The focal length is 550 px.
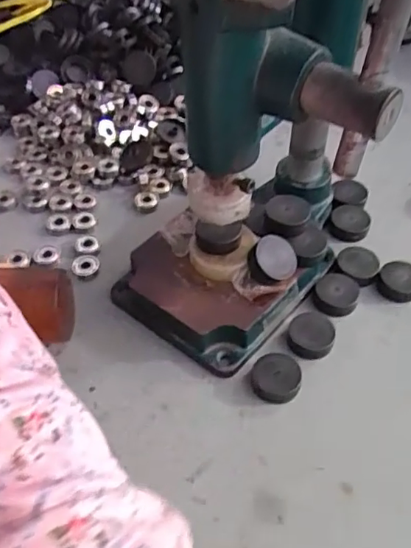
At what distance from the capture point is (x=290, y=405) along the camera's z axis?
36.1 centimetres

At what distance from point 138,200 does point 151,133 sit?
0.276ft

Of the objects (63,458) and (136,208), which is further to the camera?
(136,208)

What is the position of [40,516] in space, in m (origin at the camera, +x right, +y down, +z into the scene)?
(-0.067, 0.098, 0.218)

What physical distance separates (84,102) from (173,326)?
0.927 ft

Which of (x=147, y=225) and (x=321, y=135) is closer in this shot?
(x=321, y=135)

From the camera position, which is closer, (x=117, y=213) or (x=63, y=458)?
(x=63, y=458)

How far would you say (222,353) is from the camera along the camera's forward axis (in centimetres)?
38.3

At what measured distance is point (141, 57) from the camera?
1.874 feet

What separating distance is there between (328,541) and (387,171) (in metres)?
0.34

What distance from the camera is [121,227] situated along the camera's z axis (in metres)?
0.47

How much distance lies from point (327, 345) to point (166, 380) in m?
0.11

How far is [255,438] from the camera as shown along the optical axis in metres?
0.35

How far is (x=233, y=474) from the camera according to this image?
330 mm

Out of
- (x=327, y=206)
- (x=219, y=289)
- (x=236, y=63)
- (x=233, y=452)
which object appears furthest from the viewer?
(x=327, y=206)

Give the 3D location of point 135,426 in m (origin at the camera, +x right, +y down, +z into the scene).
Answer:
(-0.045, 0.098, 0.350)

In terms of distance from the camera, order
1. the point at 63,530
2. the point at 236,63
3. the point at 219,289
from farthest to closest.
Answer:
1. the point at 219,289
2. the point at 236,63
3. the point at 63,530

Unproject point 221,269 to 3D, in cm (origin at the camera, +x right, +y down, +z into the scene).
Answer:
(1.1, -0.3, 38.6)

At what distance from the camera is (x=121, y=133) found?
53.2 centimetres

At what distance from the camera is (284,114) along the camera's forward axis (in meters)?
0.31

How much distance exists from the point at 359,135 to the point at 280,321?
0.528 feet

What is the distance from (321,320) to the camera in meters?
0.40

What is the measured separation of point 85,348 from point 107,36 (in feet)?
1.18
